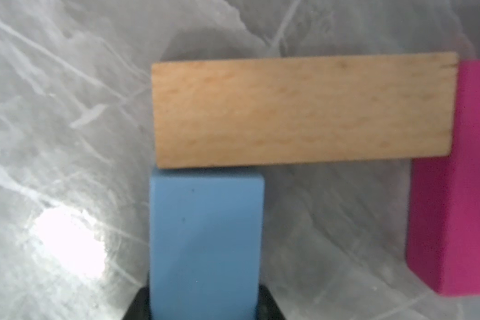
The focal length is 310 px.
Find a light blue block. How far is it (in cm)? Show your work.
Pixel: (207, 204)
Edges: (149, 282), (257, 283)
Size in the image = √((257 − 149)² + (283 − 282)²) = 108 px
Real size ≈ 2.8 cm
Distance = focal length × real size / size in the image = 310 × 2.8 / 108 = 8.0 cm
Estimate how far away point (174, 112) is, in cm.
7.4
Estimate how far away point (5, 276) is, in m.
0.09
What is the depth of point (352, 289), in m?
0.10
